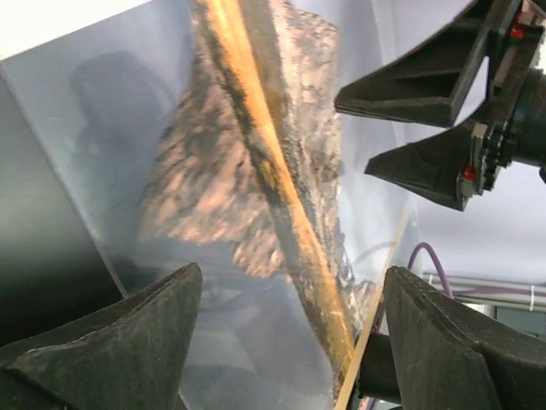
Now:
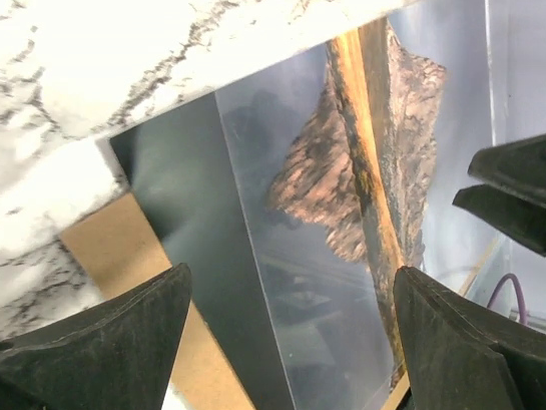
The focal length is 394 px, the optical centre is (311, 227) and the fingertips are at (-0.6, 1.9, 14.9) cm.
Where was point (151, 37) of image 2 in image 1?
out of view
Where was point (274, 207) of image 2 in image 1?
[151, 233]
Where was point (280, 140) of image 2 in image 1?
[141, 137]
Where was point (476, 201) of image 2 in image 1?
[384, 167]
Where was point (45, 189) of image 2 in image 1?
out of view
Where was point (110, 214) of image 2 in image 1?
out of view
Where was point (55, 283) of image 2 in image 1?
out of view
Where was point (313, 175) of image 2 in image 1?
[200, 178]
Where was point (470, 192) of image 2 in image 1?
[378, 160]
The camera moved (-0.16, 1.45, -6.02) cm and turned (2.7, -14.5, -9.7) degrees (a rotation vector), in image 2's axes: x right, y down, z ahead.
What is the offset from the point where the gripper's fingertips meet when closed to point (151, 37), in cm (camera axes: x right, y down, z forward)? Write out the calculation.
Same point in image 1: out of view, so can't triangulate
Depth ≈ 16.3 cm
Right of the camera = (x - centre x) * depth / focal length = (151 - 311) * 16.3 / 394 = -6.6 cm
Down from the camera = (y - centre y) * depth / focal length = (37 - 227) * 16.3 / 394 = -7.9 cm
From the fingertips = (right, down, depth) - fingertips = (-6.6, -7.9, 16.3) - (-0.6, 1.9, 14.9) = (-6.0, -9.8, 1.4) cm
Is that point where the fingertips would close? no
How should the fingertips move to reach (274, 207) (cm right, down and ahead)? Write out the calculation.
Same point in image 1: (151, 233)
Lens distortion: small
Corrected for the turn = (151, 233) rotated by (-2.7, 14.5, 9.7) degrees = (258, 233)
Shift in y = 233 - 207 = 26 px
Pixels from centre = 233 - 227 = 6 px
Depth = (focal length * move down - pixels from centre * move ahead) / shift = (394 * 1.45 - 6 * (-6.02)) / 26 = (571.3 - (-36.12)) / 26 = 607.42 / 26 = 23.4 cm
Right of the camera = (x - centre x) * depth / focal length = (274 - 311) * 23.4 / 394 = -2.2 cm
Down from the camera = (y - centre y) * depth / focal length = (207 - 227) * 23.4 / 394 = -1.2 cm
From the fingertips = (right, down, depth) - fingertips = (-2.2, -1.2, 23.4) - (-0.6, 1.9, 14.9) = (-1.6, -3.1, 8.5) cm
Is that point where the fingertips would close? no
